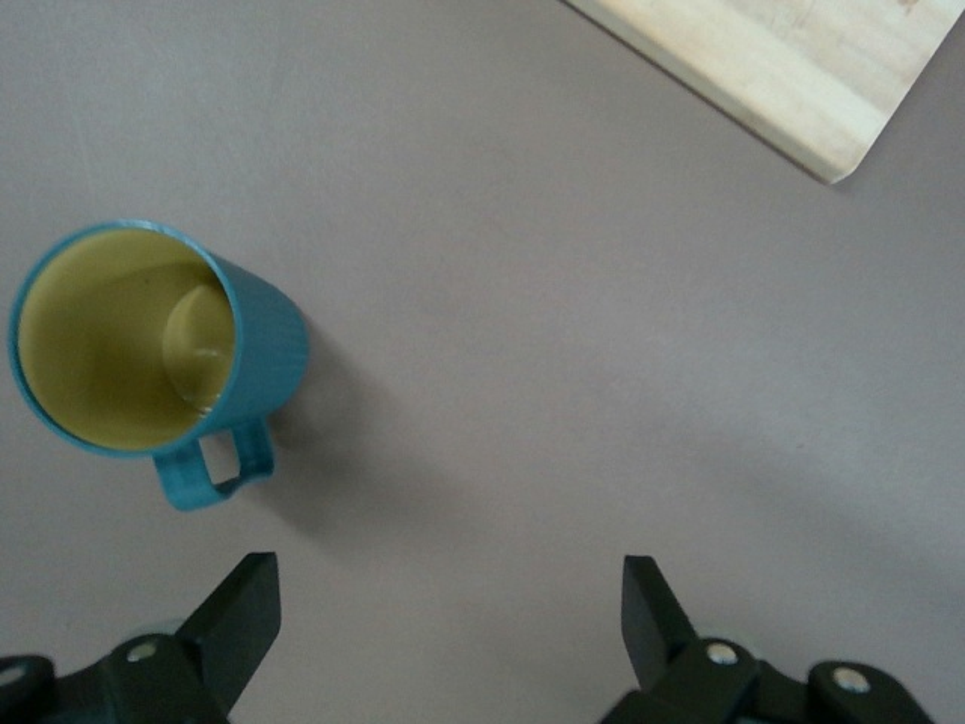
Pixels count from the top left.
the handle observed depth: 21.7 cm
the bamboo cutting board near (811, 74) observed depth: 29.2 cm
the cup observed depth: 27.5 cm
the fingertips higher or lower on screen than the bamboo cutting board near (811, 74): lower
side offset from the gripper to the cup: 15.0 cm to the left
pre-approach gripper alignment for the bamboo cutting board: 17.4 cm to the right / 19.8 cm up
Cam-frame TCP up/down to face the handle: up
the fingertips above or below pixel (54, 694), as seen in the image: above
